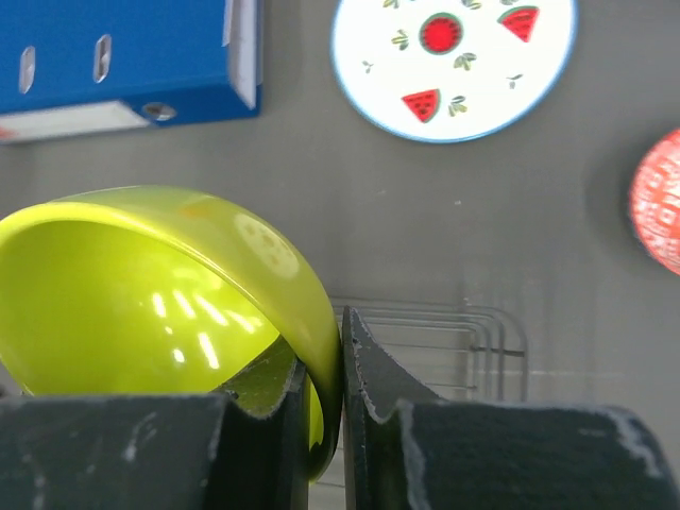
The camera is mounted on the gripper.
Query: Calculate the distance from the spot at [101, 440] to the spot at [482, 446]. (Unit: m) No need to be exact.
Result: Approx. 0.03 m.
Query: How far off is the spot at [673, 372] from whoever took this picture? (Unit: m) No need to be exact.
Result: Approx. 0.32 m.
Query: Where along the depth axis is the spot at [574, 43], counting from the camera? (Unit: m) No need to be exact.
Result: Approx. 0.36 m.
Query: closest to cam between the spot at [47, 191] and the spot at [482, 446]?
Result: The spot at [482, 446].
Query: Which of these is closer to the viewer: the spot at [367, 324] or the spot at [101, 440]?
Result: The spot at [101, 440].
